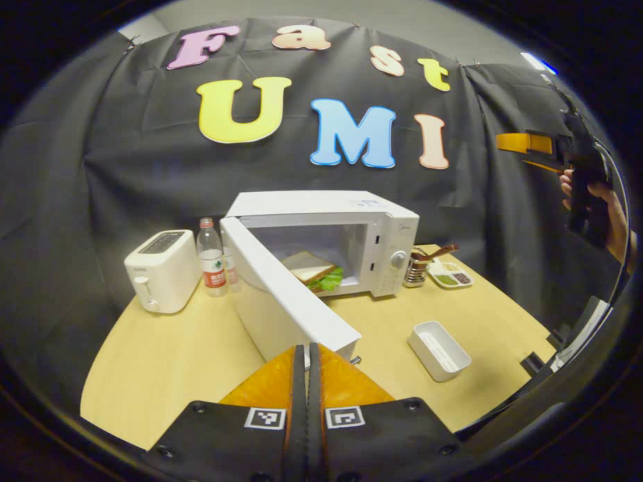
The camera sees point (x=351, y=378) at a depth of 3.6 in.
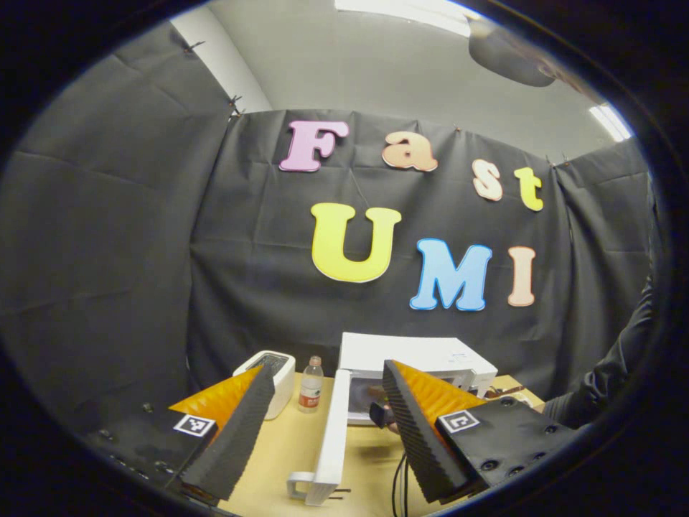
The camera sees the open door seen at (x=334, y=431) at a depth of 10.1 in.
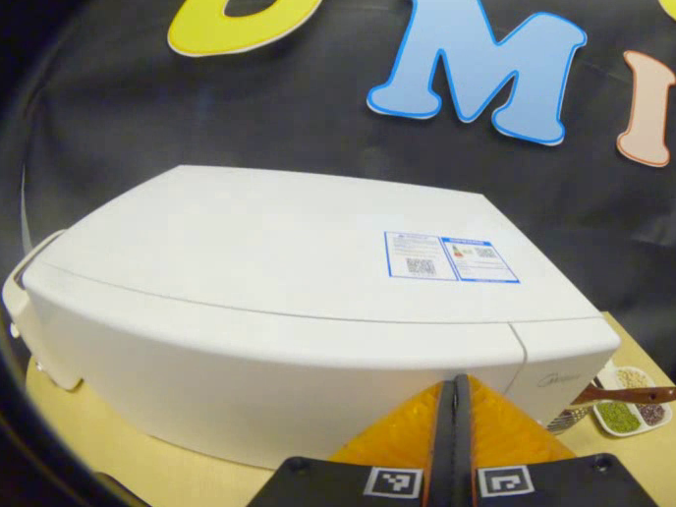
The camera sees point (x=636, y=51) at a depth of 11.7 in.
